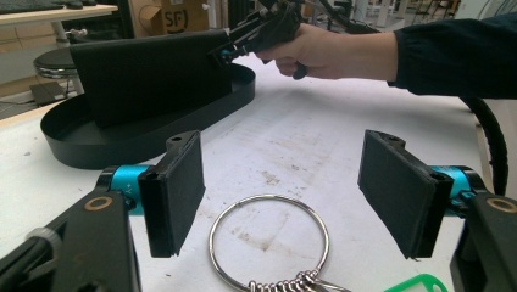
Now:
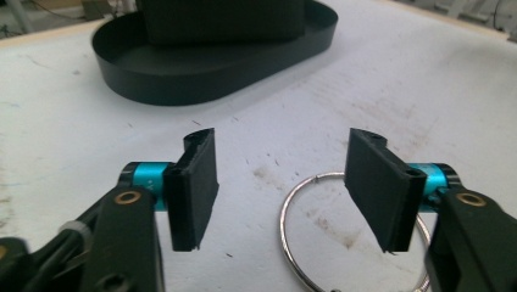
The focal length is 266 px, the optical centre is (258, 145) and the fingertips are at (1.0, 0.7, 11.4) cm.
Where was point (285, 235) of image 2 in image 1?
[213, 250]
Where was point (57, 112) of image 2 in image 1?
[9, 191]
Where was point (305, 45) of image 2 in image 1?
[232, 100]
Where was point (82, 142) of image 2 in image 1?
[34, 212]
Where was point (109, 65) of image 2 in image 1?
[58, 142]
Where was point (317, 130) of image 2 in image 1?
[241, 166]
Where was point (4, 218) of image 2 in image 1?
out of view
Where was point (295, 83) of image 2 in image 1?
[224, 132]
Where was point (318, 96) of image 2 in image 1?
[243, 140]
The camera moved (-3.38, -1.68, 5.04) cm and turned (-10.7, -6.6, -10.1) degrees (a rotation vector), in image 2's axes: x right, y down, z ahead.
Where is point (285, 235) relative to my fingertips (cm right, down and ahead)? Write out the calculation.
In image 1: (213, 250)
Lens distortion: small
With the camera's turn undone = (213, 250) rotated by (10.7, 6.6, 10.1) degrees = (233, 189)
Disparity in x = 233 - 285 = -52 px
Pixels from centre = 233 - 258 = -25 px
Depth = (focal length × move right - pixels from centre × move ahead) / disparity = (266 × (-3.38) - (-25) × 5.04) / (-52) = (-899.08 - (-126)) / (-52) = -773.08 / (-52) = 14.9 cm
Right of the camera = (x - centre x) × depth / focal length = (285 - 258) × 14.9 / 266 = 1.5 cm
Down from the camera = (y - centre y) × depth / focal length = (235 - 145) × 14.9 / 266 = 5.0 cm
From the fingertips = (right, down, depth) - fingertips = (1.5, 5.0, 14.9) - (1.0, 0.7, 11.4) = (0.5, 4.3, 3.5) cm
If I closed now, would that point be between the fingertips? no
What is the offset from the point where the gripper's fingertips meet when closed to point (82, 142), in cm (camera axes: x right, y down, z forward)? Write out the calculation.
In image 1: (34, 212)
Lens distortion: small
With the camera's turn undone = (34, 212) rotated by (10.7, 6.6, 10.1) degrees = (81, 124)
Disparity in y = 124 - 142 = -18 px
Pixels from centre = 124 - 145 = -21 px
Depth = (focal length × move down - pixels from centre × move ahead) / disparity = (266 × (-1.68) - (-21) × 5.04) / (-18) = (-446.88 - (-105.84)) / (-18) = -341.04 / (-18) = 18.9 cm
Right of the camera ≈ -12.7 cm
Down from the camera ≈ -0.2 cm
From the fingertips = (right, down, depth) - fingertips = (-12.7, -0.2, 18.9) - (1.0, 0.7, 11.4) = (-13.7, -0.9, 7.5) cm
If I closed now, would that point be between the fingertips? no
